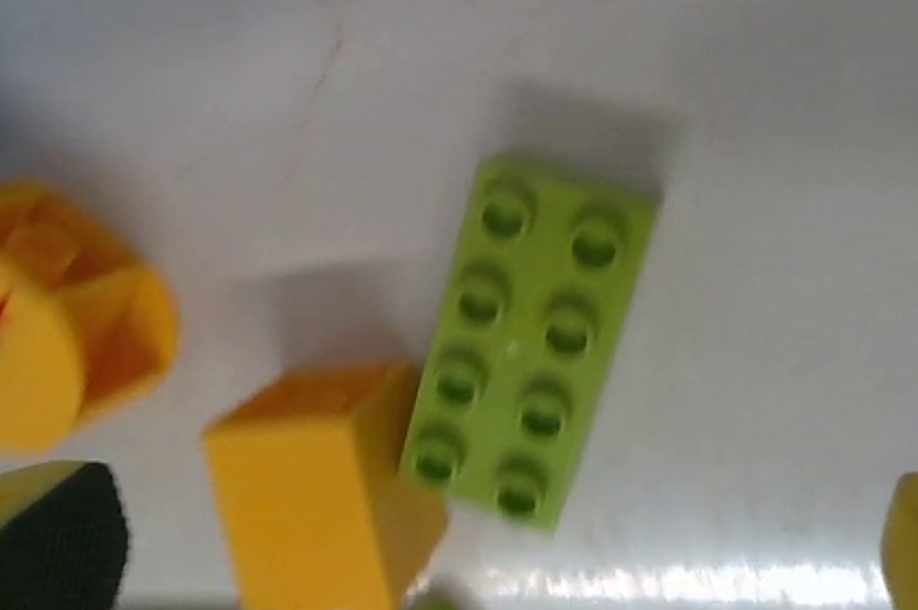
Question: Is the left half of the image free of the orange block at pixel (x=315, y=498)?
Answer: no

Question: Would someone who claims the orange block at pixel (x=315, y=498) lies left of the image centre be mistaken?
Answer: no

